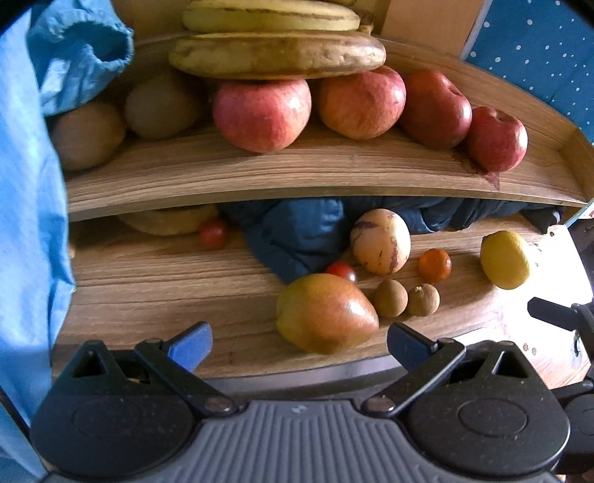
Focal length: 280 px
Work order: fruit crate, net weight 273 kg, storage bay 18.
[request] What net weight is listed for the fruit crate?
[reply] The listed net weight is 273 kg.
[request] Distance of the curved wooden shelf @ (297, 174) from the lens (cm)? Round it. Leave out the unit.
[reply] 18
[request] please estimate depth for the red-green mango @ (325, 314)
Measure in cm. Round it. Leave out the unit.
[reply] 16
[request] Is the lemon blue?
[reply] No, the lemon is yellow.
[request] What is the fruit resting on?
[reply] Wooden shelves
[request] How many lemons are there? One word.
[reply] One
